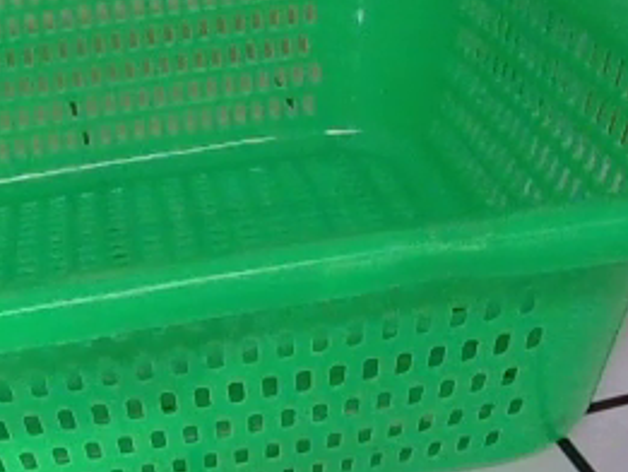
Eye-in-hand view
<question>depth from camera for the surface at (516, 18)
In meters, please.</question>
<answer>approx. 0.324 m</answer>
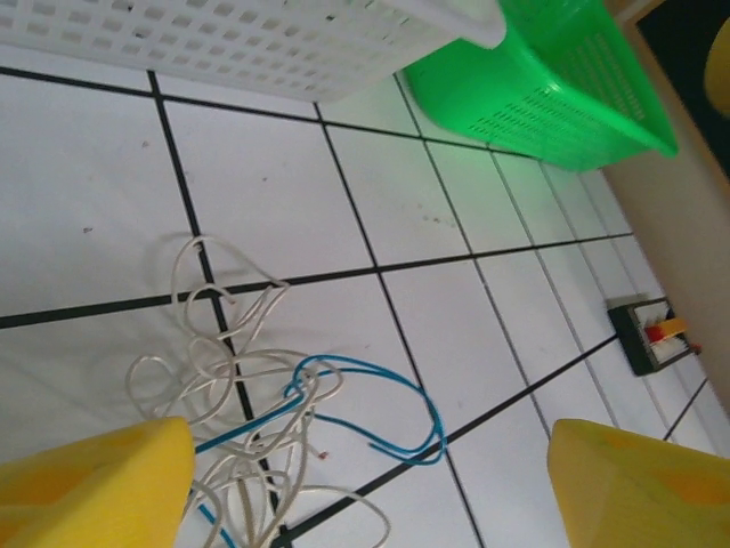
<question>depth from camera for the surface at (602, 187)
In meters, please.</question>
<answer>approx. 0.592 m</answer>
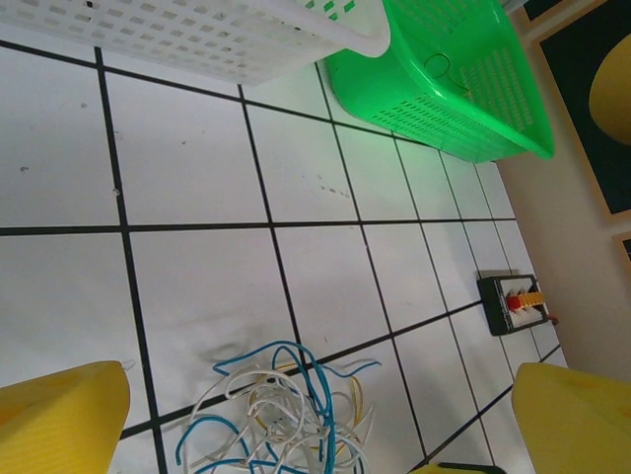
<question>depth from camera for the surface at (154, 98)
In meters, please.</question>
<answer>approx. 0.245 m</answer>
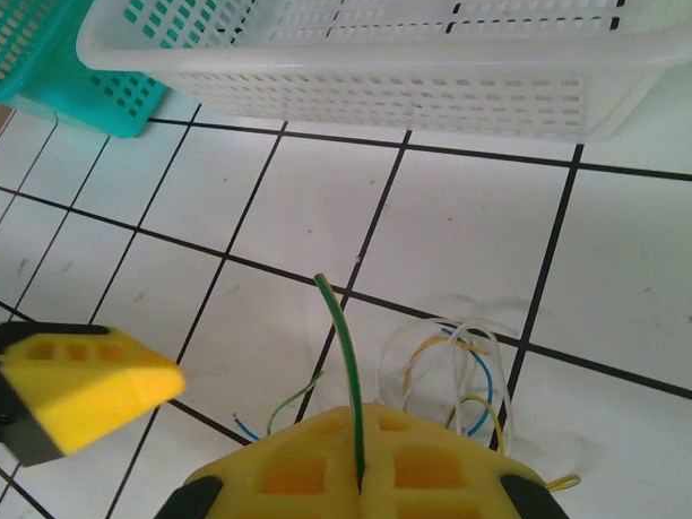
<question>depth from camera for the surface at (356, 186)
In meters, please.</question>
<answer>approx. 0.286 m</answer>
